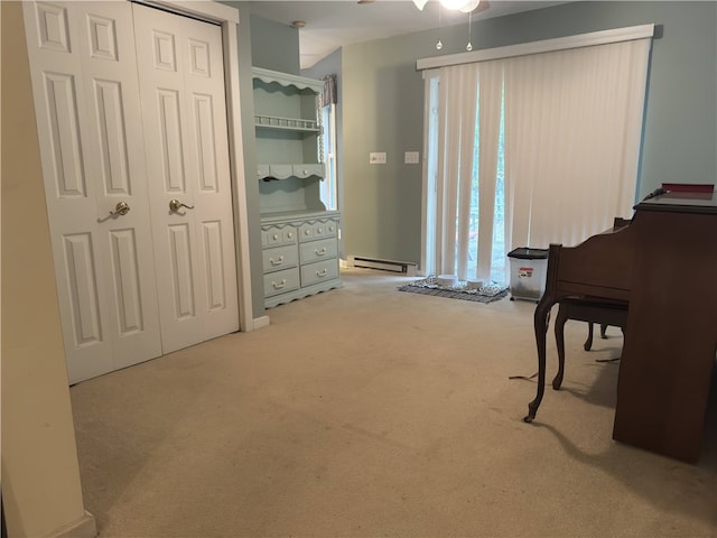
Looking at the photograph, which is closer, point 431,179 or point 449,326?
point 449,326

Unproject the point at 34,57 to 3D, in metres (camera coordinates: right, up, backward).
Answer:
(-1.54, 1.00, -2.38)

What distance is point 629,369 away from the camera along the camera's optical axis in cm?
195

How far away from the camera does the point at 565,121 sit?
4164mm

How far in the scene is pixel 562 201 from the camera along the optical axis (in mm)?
4273

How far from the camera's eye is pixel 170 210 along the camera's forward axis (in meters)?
3.04

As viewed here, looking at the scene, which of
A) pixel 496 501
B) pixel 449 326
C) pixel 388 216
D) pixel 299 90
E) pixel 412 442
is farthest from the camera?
pixel 388 216

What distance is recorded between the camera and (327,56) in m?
6.01

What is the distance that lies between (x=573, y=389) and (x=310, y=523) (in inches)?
62.4

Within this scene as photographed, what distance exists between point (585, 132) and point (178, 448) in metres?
3.77

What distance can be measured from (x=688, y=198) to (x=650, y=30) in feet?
7.37

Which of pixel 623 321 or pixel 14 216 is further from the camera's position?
pixel 623 321

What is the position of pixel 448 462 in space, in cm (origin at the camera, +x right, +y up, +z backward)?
(35, -74, -193)

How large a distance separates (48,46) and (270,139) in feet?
6.95

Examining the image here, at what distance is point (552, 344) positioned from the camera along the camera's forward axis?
126 inches

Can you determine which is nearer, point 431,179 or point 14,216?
point 14,216

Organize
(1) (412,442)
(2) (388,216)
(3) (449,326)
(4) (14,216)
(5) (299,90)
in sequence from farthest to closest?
(2) (388,216) > (5) (299,90) > (3) (449,326) > (1) (412,442) > (4) (14,216)

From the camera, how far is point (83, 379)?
107 inches

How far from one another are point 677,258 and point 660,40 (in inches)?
108

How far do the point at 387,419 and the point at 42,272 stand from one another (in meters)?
1.50

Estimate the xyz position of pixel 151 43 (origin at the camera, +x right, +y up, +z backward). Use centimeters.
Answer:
(-117, 128, -284)

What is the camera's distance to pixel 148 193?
2.91m

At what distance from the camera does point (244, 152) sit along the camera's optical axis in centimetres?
342
